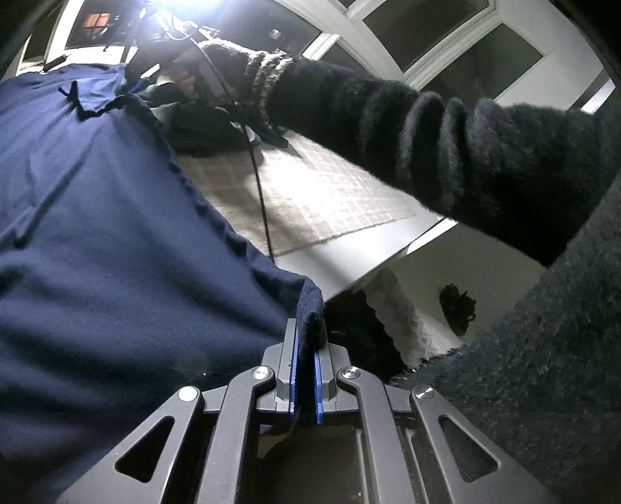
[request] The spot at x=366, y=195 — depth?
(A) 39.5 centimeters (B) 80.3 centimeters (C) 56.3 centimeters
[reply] C
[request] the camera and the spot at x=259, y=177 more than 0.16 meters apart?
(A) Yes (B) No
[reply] A
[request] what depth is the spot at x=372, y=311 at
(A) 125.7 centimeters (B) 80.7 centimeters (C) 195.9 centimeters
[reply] B
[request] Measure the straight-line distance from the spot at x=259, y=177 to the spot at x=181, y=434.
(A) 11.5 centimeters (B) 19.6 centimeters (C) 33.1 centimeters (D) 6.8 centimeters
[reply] C
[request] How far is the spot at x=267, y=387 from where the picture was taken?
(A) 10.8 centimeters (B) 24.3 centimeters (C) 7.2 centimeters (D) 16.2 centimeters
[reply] C
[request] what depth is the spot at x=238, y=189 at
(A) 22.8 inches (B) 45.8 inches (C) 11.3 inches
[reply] C
